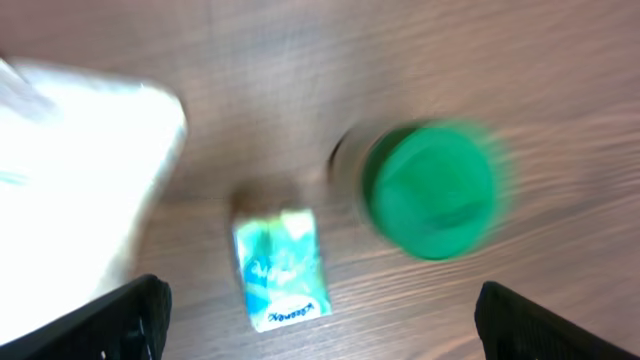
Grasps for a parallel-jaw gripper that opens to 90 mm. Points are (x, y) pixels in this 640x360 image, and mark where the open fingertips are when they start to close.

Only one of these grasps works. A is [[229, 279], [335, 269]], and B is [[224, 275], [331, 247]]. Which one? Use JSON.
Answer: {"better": "A", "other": "blocked"}

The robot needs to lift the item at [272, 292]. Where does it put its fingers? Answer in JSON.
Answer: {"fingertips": [[213, 273], [343, 264]]}

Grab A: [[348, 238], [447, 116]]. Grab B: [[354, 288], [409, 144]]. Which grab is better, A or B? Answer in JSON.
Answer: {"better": "A", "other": "finger_hits_object"}

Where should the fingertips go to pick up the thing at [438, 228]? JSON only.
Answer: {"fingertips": [[385, 257], [434, 111]]}

